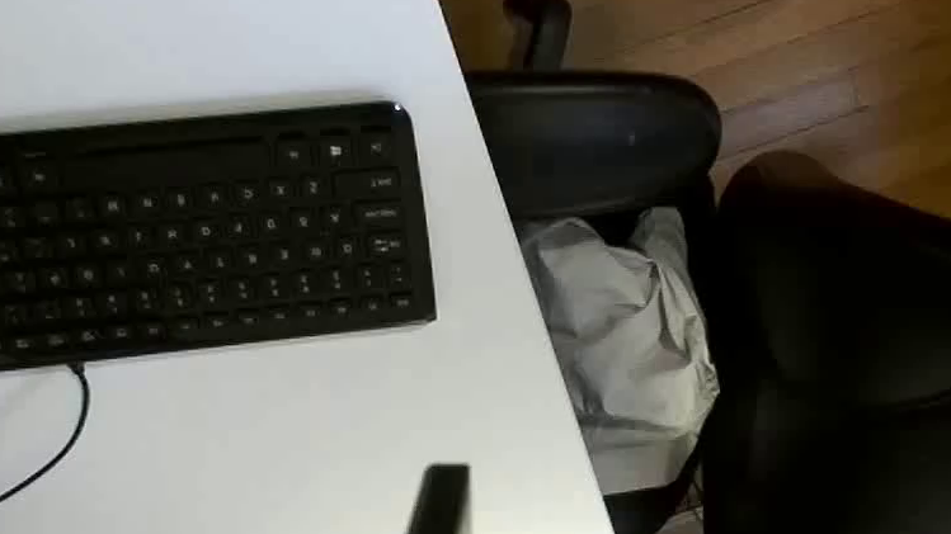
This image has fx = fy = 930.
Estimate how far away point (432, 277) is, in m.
0.586
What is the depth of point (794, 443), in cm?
80.0
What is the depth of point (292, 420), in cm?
63.6
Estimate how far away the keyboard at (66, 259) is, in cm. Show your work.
Physical size ≈ 13.6 cm
Edges: (52, 131), (78, 361)
Apparent size = √((78 − 52)² + (361 − 131)²) = 231 px
Distance from the camera = focal length × physical size / apparent size = 930 × 13.6 / 231 = 54.8 cm
